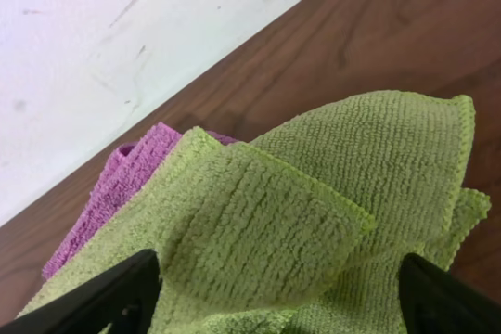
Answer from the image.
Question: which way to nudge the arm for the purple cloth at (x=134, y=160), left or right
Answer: Left.

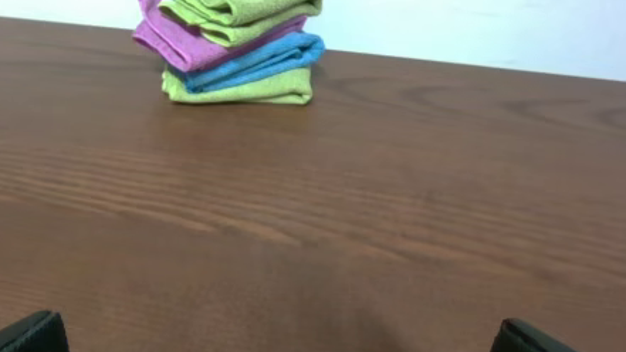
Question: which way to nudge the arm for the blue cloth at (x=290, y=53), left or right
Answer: Right.

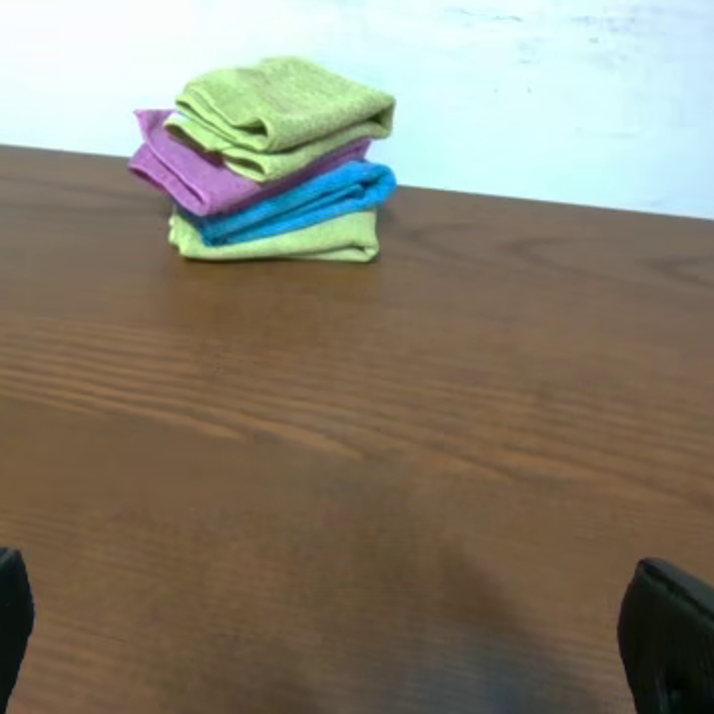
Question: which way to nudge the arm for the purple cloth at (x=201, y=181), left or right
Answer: Left.

